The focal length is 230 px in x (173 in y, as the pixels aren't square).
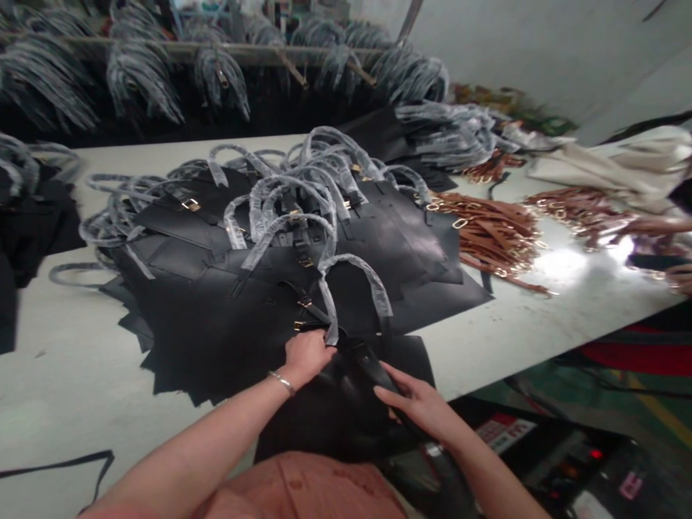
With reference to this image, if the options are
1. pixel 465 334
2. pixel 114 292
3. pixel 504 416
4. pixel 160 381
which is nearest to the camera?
pixel 160 381

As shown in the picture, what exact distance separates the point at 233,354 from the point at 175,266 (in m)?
0.272

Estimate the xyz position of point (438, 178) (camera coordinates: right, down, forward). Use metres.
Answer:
(0.326, -0.389, 0.908)

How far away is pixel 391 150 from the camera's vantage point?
31.91 inches

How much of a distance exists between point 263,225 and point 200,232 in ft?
0.476

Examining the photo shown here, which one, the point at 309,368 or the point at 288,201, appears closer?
the point at 309,368

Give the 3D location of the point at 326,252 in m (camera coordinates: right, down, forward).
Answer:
(-0.047, -0.020, 0.513)

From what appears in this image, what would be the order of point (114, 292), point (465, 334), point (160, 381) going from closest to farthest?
point (160, 381) < point (114, 292) < point (465, 334)

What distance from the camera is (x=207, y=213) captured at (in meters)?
0.485

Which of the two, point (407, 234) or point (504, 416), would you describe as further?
point (504, 416)

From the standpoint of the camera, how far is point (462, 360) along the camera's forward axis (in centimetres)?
52.3

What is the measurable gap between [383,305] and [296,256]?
0.244 m

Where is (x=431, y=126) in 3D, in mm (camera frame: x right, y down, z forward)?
(265, -569, 805)

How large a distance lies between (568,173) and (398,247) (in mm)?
956

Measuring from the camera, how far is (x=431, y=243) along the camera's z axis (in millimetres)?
690

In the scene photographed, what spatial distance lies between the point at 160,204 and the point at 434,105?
94.0 cm

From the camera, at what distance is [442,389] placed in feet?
1.576

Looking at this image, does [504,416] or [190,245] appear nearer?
[190,245]

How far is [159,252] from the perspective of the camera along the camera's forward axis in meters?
0.422

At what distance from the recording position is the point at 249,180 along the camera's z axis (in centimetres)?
60.5

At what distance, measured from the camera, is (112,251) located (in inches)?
16.37

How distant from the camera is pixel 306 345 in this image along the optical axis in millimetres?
397

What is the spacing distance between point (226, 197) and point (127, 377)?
0.547 meters
